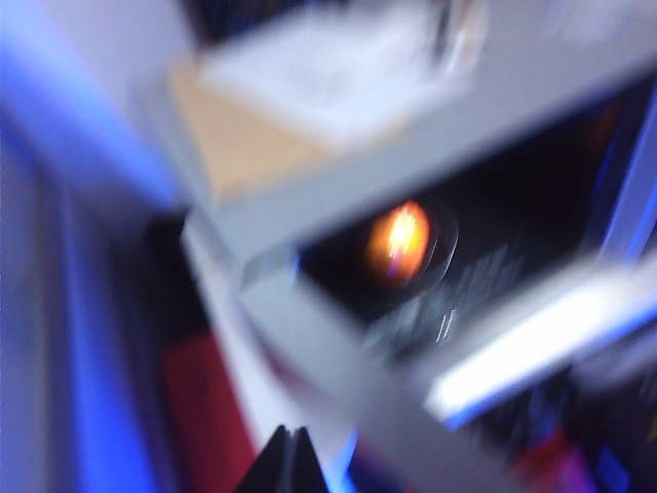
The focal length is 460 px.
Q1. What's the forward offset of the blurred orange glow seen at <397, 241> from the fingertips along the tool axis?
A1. 357 mm

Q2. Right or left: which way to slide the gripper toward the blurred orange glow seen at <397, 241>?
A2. right

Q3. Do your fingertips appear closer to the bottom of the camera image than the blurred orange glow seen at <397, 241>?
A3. yes

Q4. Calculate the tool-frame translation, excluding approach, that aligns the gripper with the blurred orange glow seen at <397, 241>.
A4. right: 68 mm; down: 147 mm

